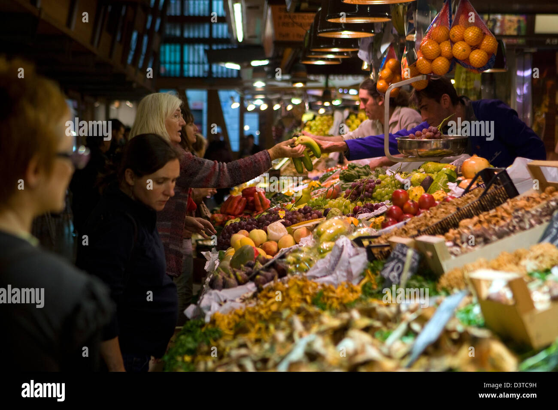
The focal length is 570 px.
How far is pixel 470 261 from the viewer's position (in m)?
2.10

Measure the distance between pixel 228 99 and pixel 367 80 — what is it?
18.6 m

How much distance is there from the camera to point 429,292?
204cm

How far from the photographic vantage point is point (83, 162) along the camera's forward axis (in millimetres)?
1438

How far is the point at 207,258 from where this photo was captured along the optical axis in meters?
3.93

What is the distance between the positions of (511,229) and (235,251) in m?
1.79

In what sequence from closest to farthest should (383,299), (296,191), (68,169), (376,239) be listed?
(68,169)
(383,299)
(376,239)
(296,191)

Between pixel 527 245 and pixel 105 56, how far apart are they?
9.26 metres

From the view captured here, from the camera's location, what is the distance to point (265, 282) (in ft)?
8.63

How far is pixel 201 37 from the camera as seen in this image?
74.7ft

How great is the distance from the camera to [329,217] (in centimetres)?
389

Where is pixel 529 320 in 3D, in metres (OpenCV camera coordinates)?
(0.69, 0.32, 1.57)

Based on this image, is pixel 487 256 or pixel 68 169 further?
pixel 487 256

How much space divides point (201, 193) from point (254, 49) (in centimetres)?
441

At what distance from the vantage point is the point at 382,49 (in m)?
5.25

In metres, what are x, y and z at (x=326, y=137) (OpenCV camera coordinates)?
(0.44, -0.62, 5.24)

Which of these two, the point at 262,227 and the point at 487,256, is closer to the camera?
the point at 487,256

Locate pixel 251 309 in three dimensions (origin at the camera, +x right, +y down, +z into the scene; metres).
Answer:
(-0.11, 0.41, 2.21)

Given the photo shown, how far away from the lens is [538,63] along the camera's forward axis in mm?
9703

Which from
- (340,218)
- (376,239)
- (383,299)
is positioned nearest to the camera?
(383,299)

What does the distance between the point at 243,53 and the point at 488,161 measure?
5.61 meters

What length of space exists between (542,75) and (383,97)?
16.6 feet

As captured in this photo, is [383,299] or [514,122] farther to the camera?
[514,122]
